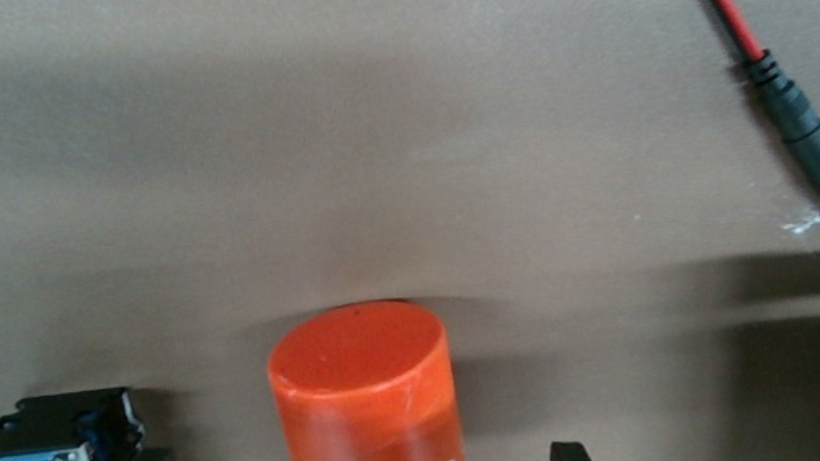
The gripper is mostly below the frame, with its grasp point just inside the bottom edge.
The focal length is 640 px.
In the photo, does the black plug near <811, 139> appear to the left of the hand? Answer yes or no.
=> no
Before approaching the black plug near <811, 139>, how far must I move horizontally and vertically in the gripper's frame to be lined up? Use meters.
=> You'd move 0.116 m right and 0.083 m up.
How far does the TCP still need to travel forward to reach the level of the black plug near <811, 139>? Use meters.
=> Roughly 0.008 m ahead of the tips.
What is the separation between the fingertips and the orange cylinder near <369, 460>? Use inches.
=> approx 0.7 in
